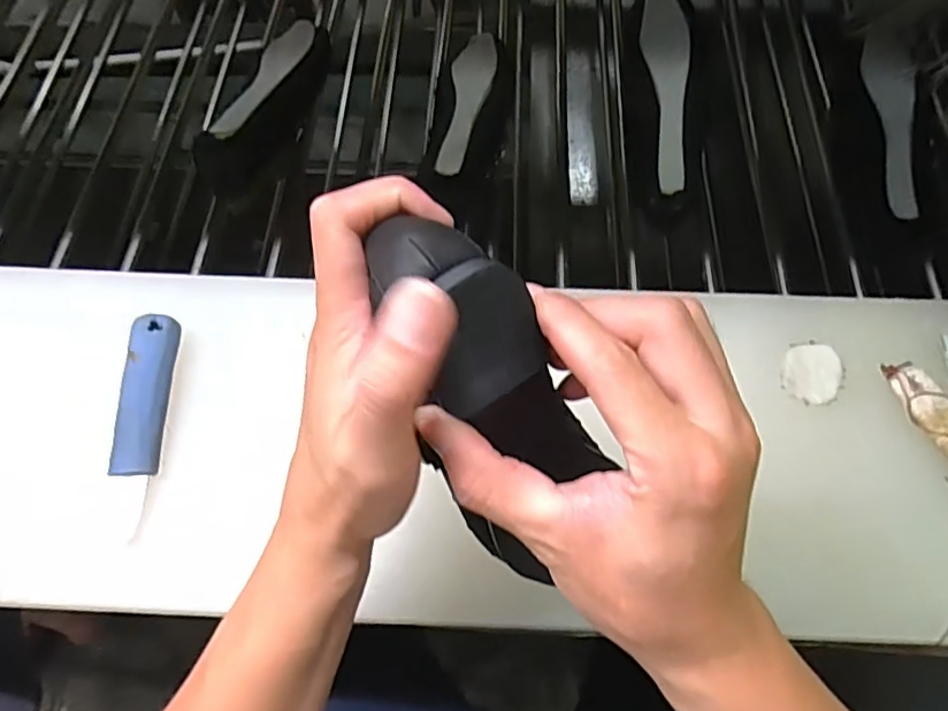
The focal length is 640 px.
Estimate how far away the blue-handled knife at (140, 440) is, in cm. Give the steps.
Opposite edges: (165, 315), (127, 541)
Physical span parallel to the image plane: about 15.3 cm
Apparent span = sqrt((165 - 127)^2 + (541 - 315)^2) = 229 px
Depth = focal length * physical span / apparent span = 640 * 15.3 / 229 = 42.8 cm
